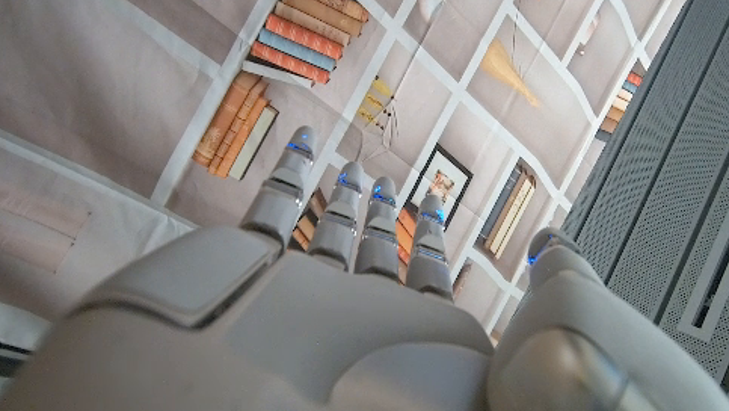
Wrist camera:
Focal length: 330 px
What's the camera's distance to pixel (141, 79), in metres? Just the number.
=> 0.426
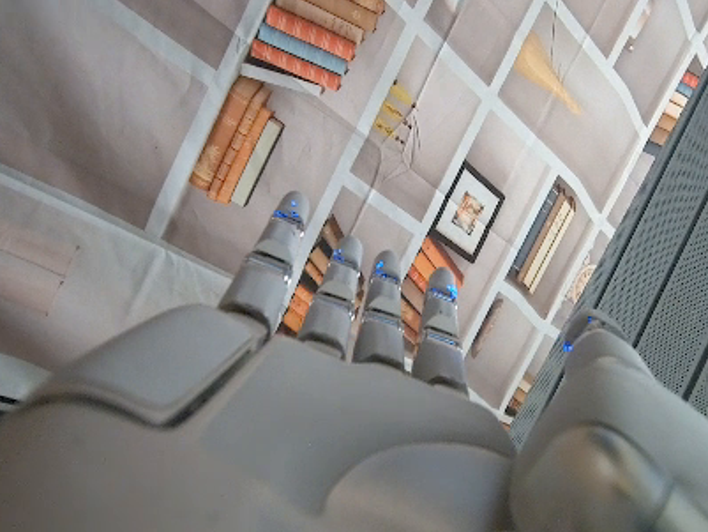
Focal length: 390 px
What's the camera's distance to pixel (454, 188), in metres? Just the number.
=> 0.563
